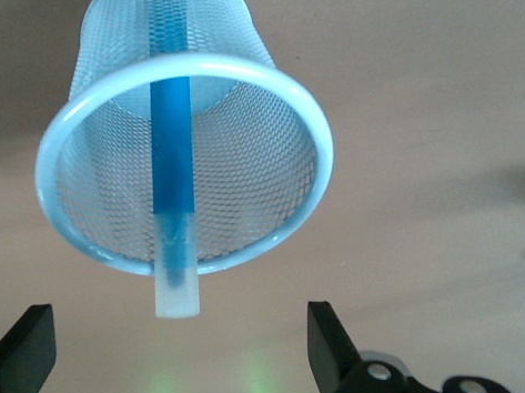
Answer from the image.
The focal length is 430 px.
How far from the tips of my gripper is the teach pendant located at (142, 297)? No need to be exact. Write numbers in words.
Teach pendant not found
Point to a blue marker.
(172, 140)
